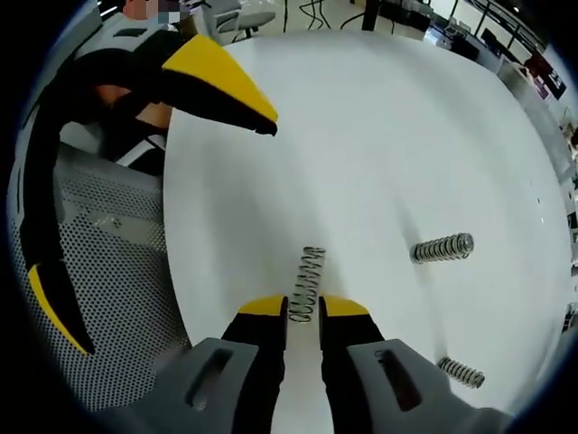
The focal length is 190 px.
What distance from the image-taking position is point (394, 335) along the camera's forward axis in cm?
10.9

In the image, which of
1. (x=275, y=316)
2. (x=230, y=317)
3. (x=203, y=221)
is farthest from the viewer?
(x=203, y=221)

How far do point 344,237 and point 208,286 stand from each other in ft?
0.35

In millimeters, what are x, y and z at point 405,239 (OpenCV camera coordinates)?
(84, 20, 130)

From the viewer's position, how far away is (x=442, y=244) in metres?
0.09

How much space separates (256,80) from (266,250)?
0.649 feet

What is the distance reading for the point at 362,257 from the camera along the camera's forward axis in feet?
0.42

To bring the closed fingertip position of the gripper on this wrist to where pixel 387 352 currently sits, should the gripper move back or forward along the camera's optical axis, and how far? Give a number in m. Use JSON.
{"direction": "back", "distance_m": 0.075}

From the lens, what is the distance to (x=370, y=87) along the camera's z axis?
183 mm

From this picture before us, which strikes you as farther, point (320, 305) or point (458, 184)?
point (458, 184)

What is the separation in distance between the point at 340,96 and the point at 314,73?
0.05 metres

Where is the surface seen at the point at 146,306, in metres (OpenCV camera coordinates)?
(-0.129, 0.080, 0.113)

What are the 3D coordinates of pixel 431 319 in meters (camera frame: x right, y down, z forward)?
(0.109, 0.086, 0.109)

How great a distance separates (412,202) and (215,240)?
0.525 feet

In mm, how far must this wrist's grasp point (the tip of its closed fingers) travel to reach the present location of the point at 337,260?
38

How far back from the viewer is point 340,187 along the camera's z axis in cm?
14.4

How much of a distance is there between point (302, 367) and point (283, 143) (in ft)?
0.59

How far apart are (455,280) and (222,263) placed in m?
0.20

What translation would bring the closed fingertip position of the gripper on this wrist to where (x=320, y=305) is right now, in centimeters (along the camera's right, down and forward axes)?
(0.9, -1.0, -2.5)

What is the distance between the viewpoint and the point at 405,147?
155 millimetres

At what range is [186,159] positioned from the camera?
0.16 meters

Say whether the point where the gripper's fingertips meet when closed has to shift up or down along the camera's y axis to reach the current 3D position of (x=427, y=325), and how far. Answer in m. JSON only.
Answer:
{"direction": "down", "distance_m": 0.028}

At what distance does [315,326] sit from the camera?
115mm

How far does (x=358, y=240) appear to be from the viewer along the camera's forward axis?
132mm

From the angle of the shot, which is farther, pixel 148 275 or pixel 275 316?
pixel 148 275

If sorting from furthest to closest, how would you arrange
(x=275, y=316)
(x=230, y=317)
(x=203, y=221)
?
(x=203, y=221) → (x=230, y=317) → (x=275, y=316)

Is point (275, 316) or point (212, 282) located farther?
point (212, 282)
